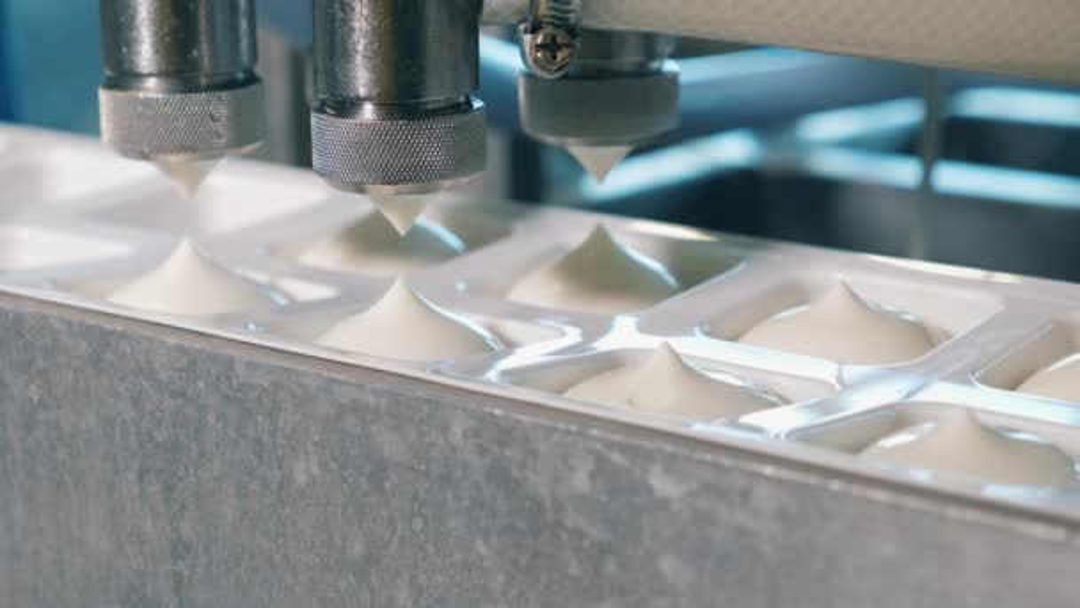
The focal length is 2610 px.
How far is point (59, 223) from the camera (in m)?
0.512
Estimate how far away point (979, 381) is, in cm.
41.9
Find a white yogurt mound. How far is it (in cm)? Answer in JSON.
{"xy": [672, 390], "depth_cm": 41.4}
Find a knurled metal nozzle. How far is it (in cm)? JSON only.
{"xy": [400, 150], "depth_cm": 41.7}
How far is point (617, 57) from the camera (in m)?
0.472
